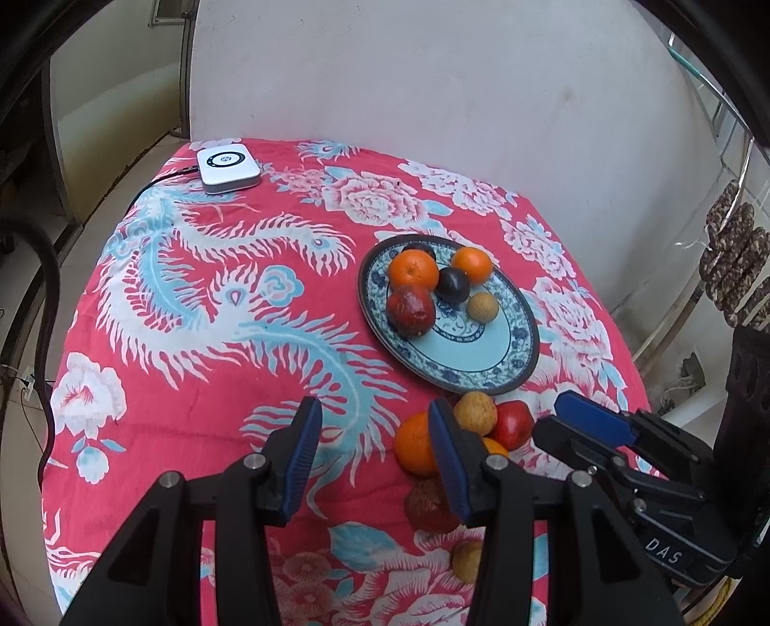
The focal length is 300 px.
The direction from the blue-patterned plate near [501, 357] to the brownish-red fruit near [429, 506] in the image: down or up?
down
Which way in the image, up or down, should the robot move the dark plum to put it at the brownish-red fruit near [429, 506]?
down
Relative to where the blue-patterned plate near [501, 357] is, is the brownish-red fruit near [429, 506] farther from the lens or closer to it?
closer
